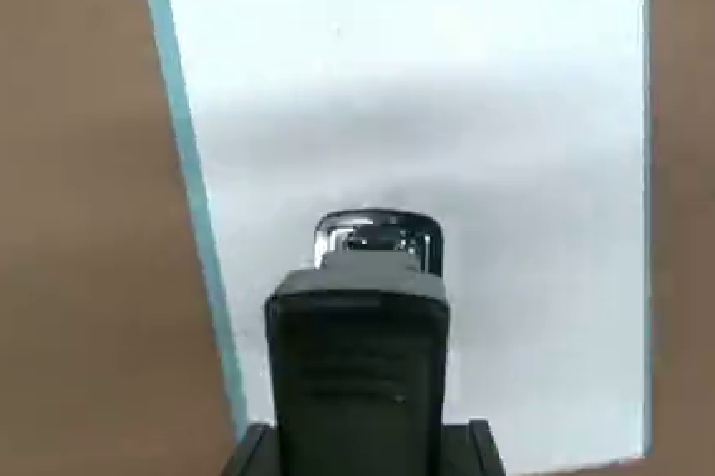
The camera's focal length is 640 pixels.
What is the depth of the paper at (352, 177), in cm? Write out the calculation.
Real size ~ 22.1 cm
Opposite edges: (187, 193), (649, 149)
Size in pixels = sqrt((649 - 187)**2 + (193 - 149)**2) = 464 px
Depth = focal length * real size / size in pixels = 640 * 22.1 / 464 = 30.5 cm
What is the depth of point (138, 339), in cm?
31.4
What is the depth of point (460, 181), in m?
0.307
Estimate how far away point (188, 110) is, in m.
0.287
